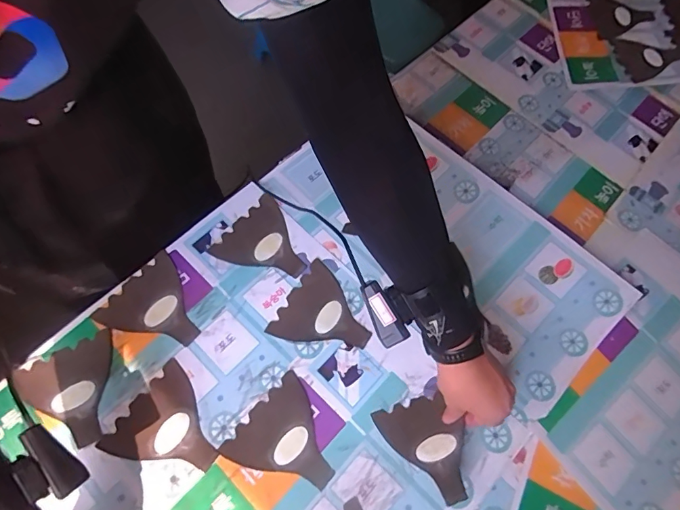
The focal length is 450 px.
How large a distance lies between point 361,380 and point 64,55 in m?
0.469

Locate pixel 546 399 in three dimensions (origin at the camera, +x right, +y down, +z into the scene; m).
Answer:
(0.273, 0.192, 0.589)

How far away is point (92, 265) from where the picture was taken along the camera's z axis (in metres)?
0.605

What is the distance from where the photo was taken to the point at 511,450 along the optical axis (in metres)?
0.566

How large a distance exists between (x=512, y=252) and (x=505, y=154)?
204mm

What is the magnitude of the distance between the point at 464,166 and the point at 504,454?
0.426 m

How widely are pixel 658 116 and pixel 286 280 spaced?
79.2 centimetres

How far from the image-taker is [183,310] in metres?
0.610

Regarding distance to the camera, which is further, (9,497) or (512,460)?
(512,460)

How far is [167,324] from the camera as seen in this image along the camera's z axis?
599 mm

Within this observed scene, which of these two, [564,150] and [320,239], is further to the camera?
[564,150]

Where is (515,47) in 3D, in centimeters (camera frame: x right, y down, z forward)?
(35.3, -41.7, 89.1)

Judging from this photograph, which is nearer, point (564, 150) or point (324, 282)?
point (324, 282)

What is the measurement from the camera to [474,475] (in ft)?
1.813

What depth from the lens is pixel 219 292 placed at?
0.621m

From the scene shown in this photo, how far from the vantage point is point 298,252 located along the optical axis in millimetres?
662

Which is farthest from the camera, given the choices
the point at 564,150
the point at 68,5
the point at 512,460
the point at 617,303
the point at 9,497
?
the point at 564,150

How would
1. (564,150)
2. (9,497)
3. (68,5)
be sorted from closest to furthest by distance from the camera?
(68,5)
(9,497)
(564,150)

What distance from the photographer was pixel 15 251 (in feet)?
1.743

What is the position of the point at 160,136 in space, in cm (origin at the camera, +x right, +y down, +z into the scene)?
(-23.1, -15.2, 57.3)

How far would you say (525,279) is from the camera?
659mm

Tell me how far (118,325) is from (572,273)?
642mm

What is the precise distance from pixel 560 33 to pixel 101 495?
44.00 inches
